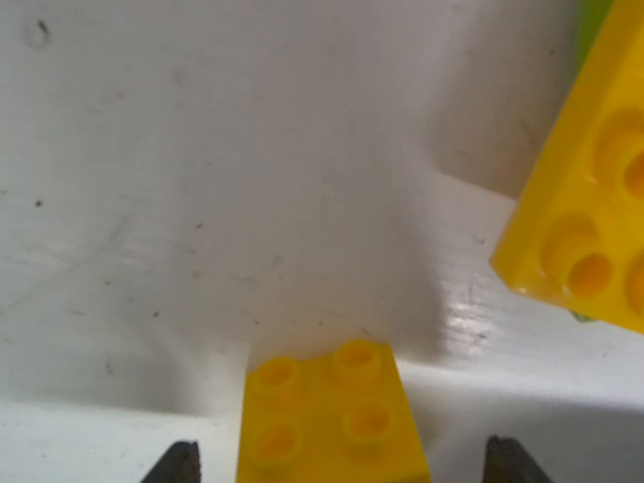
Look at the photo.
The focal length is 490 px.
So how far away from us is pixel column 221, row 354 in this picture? 107 mm
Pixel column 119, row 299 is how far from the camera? 100 mm
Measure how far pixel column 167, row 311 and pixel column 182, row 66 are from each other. 46 mm
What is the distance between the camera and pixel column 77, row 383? 107 mm
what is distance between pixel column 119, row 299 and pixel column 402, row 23 73 mm
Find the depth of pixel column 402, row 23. 82 mm
